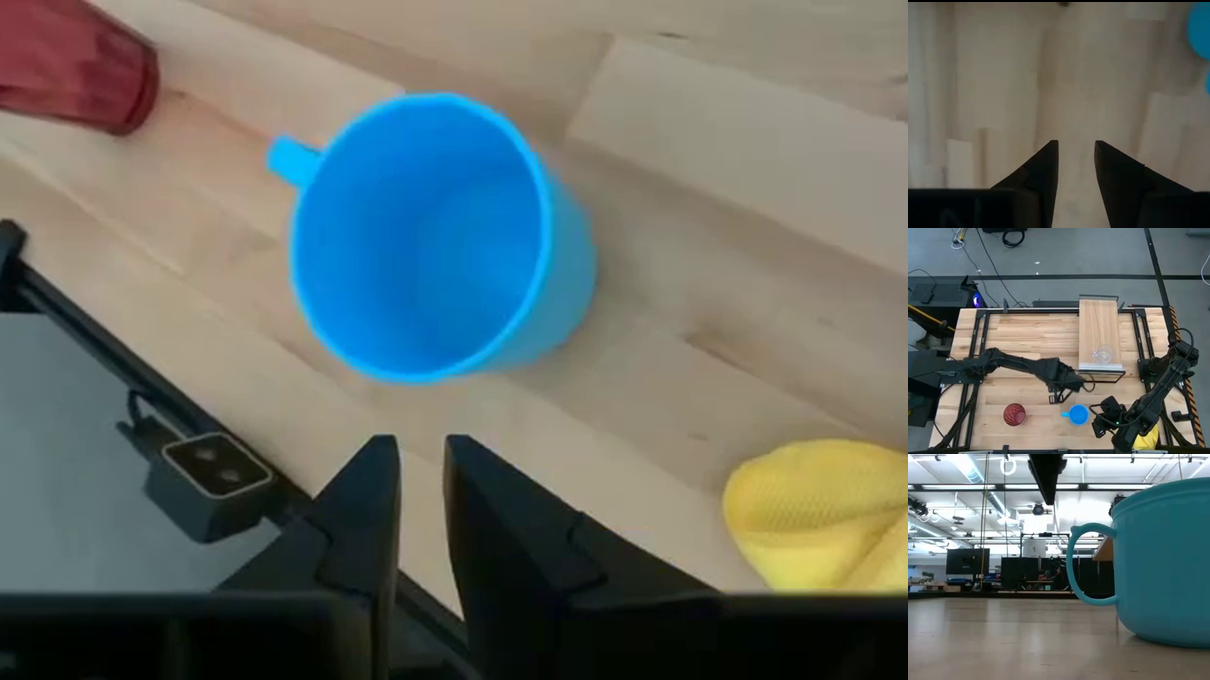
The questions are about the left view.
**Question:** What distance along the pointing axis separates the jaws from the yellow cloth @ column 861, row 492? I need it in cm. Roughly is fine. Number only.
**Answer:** 8

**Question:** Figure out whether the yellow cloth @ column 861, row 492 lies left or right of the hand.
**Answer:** right

